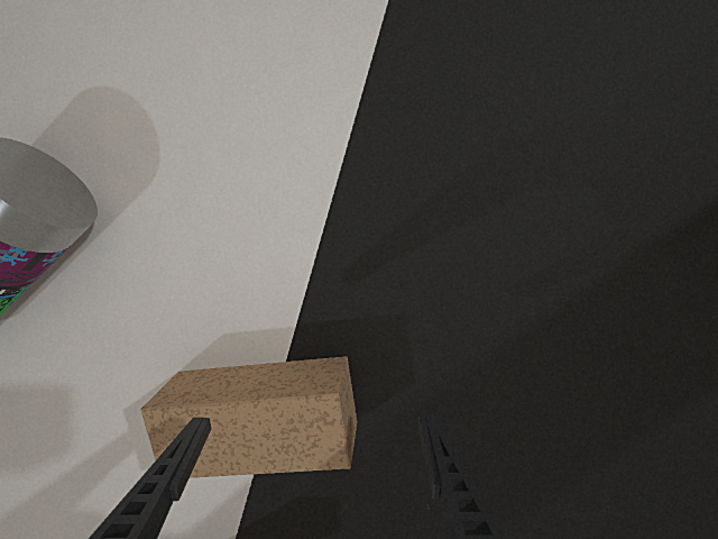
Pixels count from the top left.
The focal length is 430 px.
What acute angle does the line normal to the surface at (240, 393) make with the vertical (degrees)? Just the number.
90
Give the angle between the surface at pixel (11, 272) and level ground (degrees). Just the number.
61
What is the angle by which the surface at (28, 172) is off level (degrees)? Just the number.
90
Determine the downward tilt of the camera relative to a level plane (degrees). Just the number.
75
